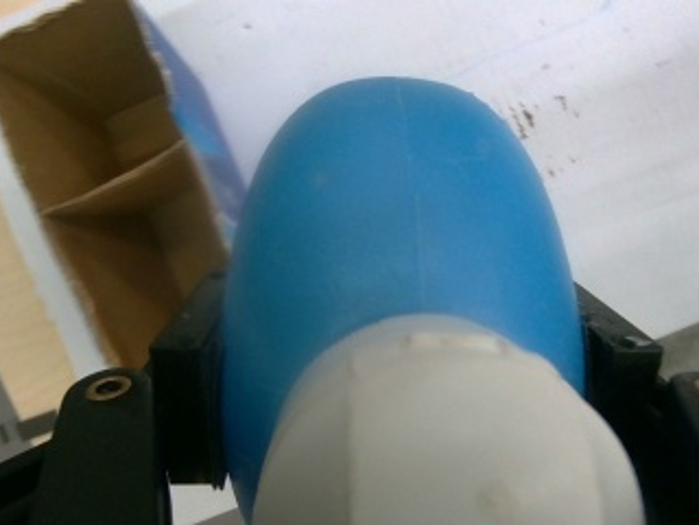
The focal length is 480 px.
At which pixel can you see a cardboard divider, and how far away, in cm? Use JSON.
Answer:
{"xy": [116, 187], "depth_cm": 29.0}

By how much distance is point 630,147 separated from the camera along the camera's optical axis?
17.39 inches

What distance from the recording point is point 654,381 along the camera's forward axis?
7.8 centimetres

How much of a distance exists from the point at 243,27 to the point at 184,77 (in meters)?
0.116

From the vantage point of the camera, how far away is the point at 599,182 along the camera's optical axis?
443mm

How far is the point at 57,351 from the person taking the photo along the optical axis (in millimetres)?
457

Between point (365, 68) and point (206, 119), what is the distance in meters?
0.156

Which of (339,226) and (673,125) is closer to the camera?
(339,226)

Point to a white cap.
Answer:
(437,436)

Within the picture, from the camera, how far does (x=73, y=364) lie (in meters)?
0.449

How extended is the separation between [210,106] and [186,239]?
0.403 feet

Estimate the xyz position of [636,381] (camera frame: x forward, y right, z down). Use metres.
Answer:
(0.078, 0.046, 0.019)

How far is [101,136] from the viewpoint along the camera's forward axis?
404mm

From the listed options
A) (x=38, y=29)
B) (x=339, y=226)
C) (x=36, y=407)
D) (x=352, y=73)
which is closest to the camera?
(x=339, y=226)

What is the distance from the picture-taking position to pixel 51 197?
0.289m

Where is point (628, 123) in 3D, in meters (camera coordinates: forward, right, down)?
(0.440, 0.255, -0.127)

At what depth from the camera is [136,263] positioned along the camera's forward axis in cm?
36.7

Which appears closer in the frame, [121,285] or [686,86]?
[121,285]

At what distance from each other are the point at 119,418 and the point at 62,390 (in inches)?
19.18
